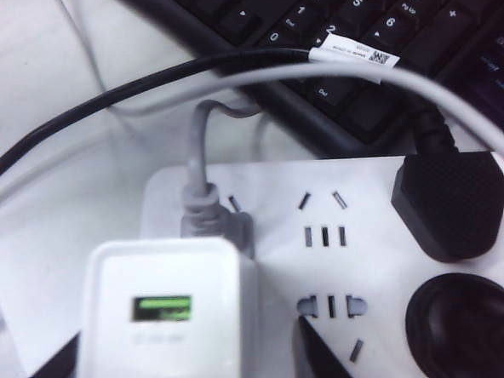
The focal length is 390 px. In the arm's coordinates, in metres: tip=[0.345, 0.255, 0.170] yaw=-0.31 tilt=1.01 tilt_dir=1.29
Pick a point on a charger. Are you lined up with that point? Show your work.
Charger: at (168, 310)
Where the gripper would land if it went straight down: (200, 323)
Gap right in the image: about -0.003 m
Gap up in the image: about 0.001 m
Image right, in the arm's axes = (cos(yaw), sin(yaw)) = (cos(-0.31), sin(-0.31)) = (0.952, -0.305)
Image up, in the arm's axes = (-sin(yaw), cos(yaw)) = (0.305, 0.952)
Move = gap right * image right + gap up * image up = -0.003 * (0.952, -0.305) + 0.001 * (0.305, 0.952) = (-0.003, 0.002) m
Target = tip + move = (0.345, 0.255) + (-0.003, 0.002) = (0.342, 0.257) m
Distance to move = sqrt((-0.003)^2 + 0.002^2) = 0.004 m
Lined up (within 0.02 m)? 0.004 < 0.02, so yes
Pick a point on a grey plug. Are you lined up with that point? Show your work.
Grey plug: at (210, 213)
Where the gripper would land if it went straight down: (200, 323)
Gap right in the image: about 0.000 m
Gap up in the image: about 0.033 m
Image right, in the arm's axes = (cos(yaw), sin(yaw)) = (cos(-0.31), sin(-0.31)) = (0.952, -0.305)
Image up, in the arm's axes = (-sin(yaw), cos(yaw)) = (0.305, 0.952)
Move = gap right * image right + gap up * image up = 0.000 * (0.952, -0.305) + 0.033 * (0.305, 0.952) = (0.010, 0.031) m
Target = tip + move = (0.345, 0.255) + (0.010, 0.031) = (0.355, 0.286) m
Distance to move = sqrt(0.010^2 + 0.031^2) = 0.033 m
Lined up (within 0.02 m)? 0.033 >= 0.02, so no
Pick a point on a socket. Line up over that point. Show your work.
Socket: at (325, 199)
Where the gripper would land if it went straight down: (200, 323)
Gap right in the image: about 0.041 m
Gap up in the image: about 0.051 m
Image right, in the arm's axes = (cos(yaw), sin(yaw)) = (cos(-0.31), sin(-0.31)) = (0.952, -0.305)
Image up, in the arm's axes = (-sin(yaw), cos(yaw)) = (0.305, 0.952)
Move = gap right * image right + gap up * image up = 0.041 * (0.952, -0.305) + 0.051 * (0.305, 0.952) = (0.055, 0.036) m
Target = tip + move = (0.345, 0.255) + (0.055, 0.036) = (0.400, 0.291) m
Distance to move = sqrt(0.055^2 + 0.036^2) = 0.066 m
Lined up before the move (within 0.02 m)? 0.066 >= 0.02, so no
